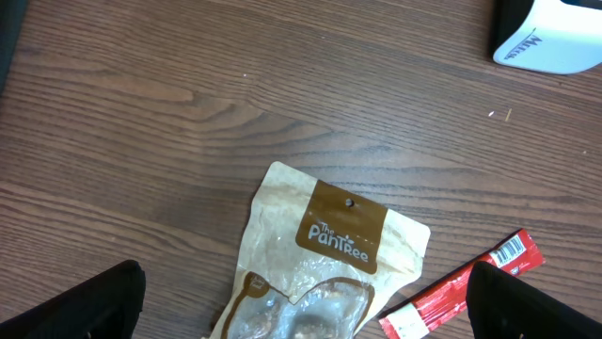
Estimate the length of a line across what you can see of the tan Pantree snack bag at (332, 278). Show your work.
Physical span: about 13.6 cm
Edge pixels: (240, 249), (390, 296)
Span in pixels = sqrt((390 - 240)^2 + (296 - 249)^2) = 157 px
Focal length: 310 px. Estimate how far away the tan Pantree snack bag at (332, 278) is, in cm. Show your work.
Distance from the camera = focal length * physical span / span in pixels = 310 * 13.6 / 157 = 26.9 cm
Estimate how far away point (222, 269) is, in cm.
27.2
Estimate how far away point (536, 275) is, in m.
0.280
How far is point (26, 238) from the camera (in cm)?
26.9
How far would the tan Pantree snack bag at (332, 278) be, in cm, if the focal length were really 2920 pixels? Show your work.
Distance from the camera = focal length * physical span / span in pixels = 2920 * 13.6 / 157 = 252.9 cm
